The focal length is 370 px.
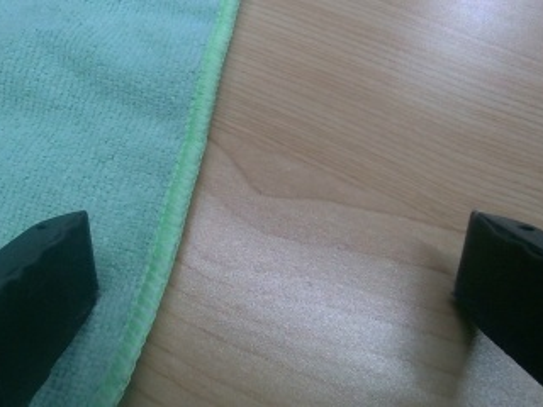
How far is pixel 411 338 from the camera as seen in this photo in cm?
9.5

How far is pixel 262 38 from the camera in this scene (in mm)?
139

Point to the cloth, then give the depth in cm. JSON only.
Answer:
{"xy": [11, 119], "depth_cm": 9.9}

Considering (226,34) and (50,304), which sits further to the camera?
(226,34)

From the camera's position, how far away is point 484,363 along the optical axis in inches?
3.69

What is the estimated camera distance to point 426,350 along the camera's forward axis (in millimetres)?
94

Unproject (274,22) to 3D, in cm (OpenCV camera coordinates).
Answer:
(0.1, -7.0, 14.3)

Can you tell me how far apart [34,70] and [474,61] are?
0.489ft

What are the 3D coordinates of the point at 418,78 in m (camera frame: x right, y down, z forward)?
(0.051, -0.044, 0.134)

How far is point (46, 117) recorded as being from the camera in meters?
0.100

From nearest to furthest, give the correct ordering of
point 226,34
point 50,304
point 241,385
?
point 50,304 → point 241,385 → point 226,34

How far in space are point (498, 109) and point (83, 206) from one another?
0.134 metres

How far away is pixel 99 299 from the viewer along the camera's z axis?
3.19 inches

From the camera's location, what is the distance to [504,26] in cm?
14.9

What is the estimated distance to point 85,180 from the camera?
0.304 feet

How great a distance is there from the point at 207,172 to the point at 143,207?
25 mm

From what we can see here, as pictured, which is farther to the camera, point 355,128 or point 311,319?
point 355,128

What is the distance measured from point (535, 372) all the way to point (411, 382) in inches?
1.06
